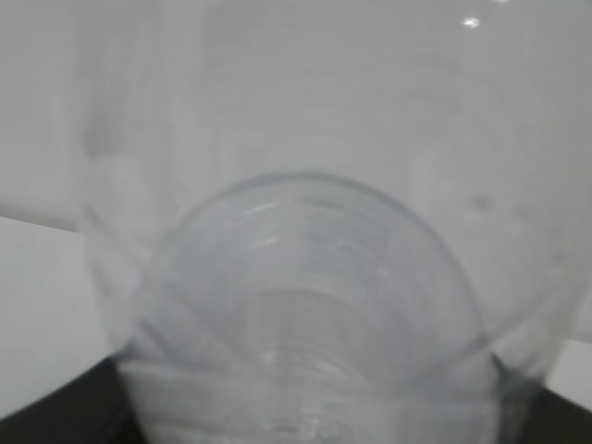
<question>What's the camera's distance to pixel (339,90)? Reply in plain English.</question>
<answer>Looking through the camera, pixel (339,90) is about 13.9 in away.</answer>
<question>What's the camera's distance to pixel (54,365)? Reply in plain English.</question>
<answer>Looking through the camera, pixel (54,365) is about 13.7 in away.</answer>
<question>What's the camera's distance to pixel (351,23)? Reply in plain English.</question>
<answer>Looking through the camera, pixel (351,23) is about 12.9 in away.</answer>
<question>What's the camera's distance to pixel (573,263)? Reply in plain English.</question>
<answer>Looking through the camera, pixel (573,263) is about 15.5 in away.</answer>
